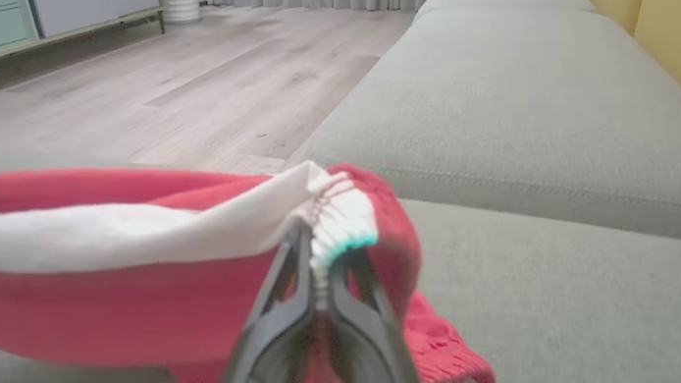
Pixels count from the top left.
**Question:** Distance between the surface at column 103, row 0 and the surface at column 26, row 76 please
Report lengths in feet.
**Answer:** about 2.0 ft

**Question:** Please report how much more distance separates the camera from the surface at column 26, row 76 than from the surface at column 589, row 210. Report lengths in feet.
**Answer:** about 5.7 ft

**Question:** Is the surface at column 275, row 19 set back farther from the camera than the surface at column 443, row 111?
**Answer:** yes

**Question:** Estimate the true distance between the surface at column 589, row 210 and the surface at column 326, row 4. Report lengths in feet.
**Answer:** about 12.1 ft

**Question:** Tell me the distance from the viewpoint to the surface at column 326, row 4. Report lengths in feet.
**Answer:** about 12.7 ft

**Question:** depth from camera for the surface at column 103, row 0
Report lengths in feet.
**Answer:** about 8.4 ft

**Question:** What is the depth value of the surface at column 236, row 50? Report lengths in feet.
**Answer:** about 8.6 ft

